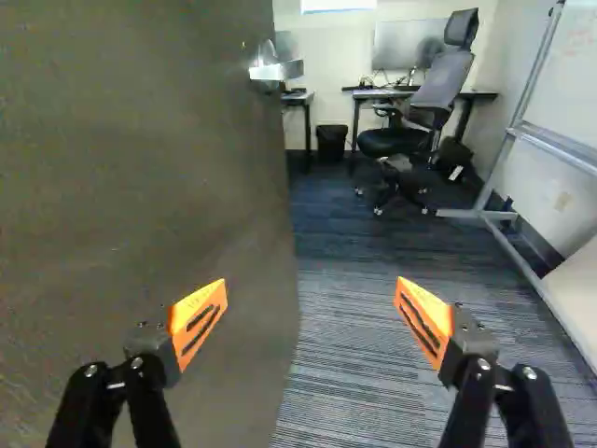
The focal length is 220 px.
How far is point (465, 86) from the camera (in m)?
2.288
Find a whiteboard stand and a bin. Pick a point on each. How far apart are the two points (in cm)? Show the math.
Whiteboard stand: at (493, 217), depth ≈ 156.6 cm
Bin: at (332, 143), depth ≈ 257.4 cm
Offset in the image plane ≈ 139.7 cm
Depth offset = 257.4 − 156.6 = 100.8 cm
Straight-line distance = √(offset in the image plane² + depth offset²) = √(139.7² + 100.8²) = 172.3 cm
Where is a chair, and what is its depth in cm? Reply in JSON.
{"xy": [395, 143], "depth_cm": 151.2}
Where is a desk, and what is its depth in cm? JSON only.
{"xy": [381, 94], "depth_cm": 196.6}
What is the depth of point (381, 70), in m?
2.196
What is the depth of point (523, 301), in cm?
109.8
